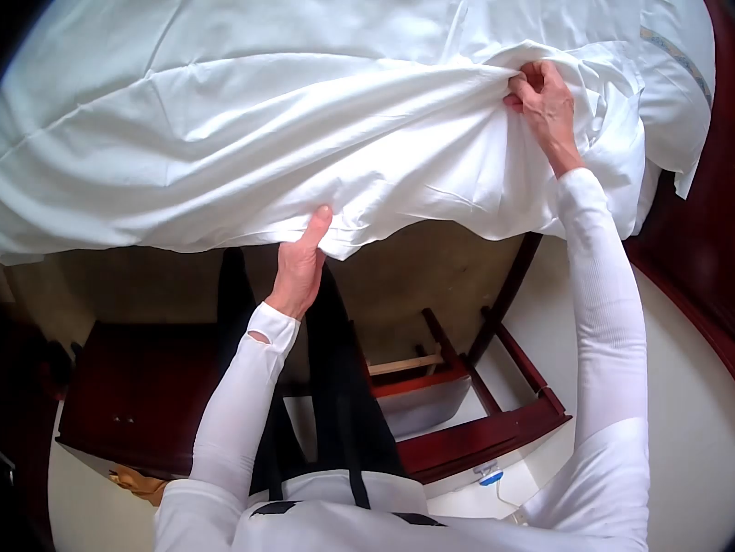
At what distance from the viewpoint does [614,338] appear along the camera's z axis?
177 mm

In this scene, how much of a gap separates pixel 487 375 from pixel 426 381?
0.576m

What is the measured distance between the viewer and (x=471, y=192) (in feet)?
1.091

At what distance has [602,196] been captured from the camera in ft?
0.659

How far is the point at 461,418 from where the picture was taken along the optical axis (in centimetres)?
121.1

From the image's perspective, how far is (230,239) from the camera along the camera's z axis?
0.350m

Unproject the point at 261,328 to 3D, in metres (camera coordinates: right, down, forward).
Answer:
(-0.120, 0.059, 0.302)

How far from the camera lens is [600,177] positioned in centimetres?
25.0

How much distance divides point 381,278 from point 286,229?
836 millimetres

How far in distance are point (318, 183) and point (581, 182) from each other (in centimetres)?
27.2

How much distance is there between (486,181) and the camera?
0.328m

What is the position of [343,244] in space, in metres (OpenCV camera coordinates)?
(-0.027, -0.034, 0.308)

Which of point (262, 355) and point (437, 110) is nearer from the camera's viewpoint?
point (437, 110)

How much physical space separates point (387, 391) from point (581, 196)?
89.7cm

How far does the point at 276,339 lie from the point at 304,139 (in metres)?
0.214

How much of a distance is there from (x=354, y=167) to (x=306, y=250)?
102 mm

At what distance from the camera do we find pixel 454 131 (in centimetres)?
27.8

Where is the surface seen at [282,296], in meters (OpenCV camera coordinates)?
(-0.096, 0.022, 0.308)

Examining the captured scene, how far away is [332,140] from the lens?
0.862ft
